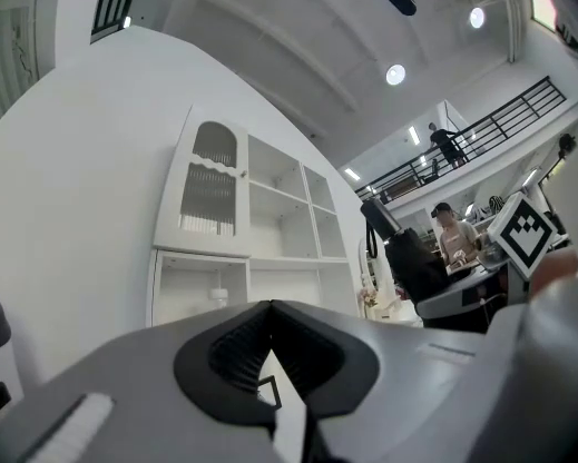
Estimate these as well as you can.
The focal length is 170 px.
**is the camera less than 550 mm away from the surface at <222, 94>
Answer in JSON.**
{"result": false}

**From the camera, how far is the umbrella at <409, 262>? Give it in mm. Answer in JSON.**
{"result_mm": 195}

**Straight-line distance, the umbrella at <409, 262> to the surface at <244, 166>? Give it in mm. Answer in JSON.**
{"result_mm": 646}

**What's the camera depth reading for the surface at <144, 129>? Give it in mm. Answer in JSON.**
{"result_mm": 596}

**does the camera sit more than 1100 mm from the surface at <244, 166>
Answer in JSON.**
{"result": false}

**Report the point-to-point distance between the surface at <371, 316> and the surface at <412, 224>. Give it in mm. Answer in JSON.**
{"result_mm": 4302}

